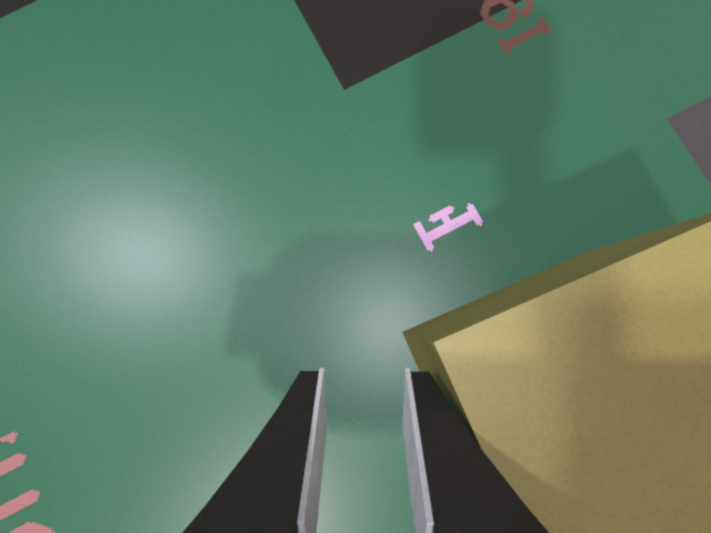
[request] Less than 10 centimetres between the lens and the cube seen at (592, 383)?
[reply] Yes.
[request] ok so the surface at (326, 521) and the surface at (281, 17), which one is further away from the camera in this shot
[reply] The surface at (281, 17).
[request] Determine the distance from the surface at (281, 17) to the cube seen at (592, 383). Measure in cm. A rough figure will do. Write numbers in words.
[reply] Fifteen centimetres.
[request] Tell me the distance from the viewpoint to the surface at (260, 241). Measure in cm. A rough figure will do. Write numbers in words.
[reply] Thirteen centimetres.
